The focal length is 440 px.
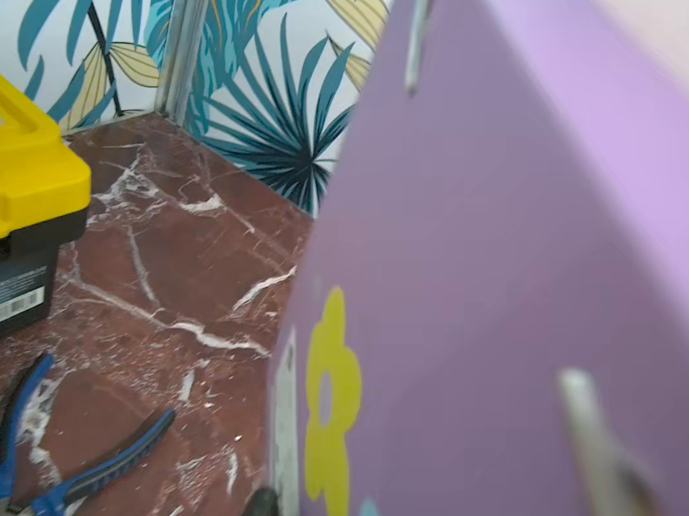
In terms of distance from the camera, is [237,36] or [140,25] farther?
[237,36]

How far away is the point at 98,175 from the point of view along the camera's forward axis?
1.889 ft

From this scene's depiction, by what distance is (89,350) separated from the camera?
40.5 cm

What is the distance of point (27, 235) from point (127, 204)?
257mm

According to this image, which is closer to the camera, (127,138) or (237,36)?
(127,138)

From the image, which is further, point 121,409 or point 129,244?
point 129,244

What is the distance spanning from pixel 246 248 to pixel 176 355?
191mm

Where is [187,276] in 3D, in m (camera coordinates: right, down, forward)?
(-0.181, 0.020, 0.517)

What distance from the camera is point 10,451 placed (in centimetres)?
30.9

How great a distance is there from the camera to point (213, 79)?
2.503 feet

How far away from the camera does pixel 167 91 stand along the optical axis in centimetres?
77.3

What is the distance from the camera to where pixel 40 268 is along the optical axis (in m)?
0.357

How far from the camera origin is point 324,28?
2.159 ft

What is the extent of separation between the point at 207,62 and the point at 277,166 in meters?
0.198

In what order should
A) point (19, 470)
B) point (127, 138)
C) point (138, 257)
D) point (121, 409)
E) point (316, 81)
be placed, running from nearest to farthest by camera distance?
1. point (19, 470)
2. point (121, 409)
3. point (138, 257)
4. point (127, 138)
5. point (316, 81)

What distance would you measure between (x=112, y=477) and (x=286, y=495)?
11.16 inches

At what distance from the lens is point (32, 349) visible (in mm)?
385

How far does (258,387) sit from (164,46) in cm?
56.9

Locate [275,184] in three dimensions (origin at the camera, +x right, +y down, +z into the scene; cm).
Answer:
(-12.4, -12.5, 80.8)

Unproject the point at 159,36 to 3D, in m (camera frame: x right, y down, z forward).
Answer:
(-0.294, -0.331, 0.708)

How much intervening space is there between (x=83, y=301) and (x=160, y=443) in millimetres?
160

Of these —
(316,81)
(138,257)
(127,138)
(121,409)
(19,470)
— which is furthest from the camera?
(316,81)

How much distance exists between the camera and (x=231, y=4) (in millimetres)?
694
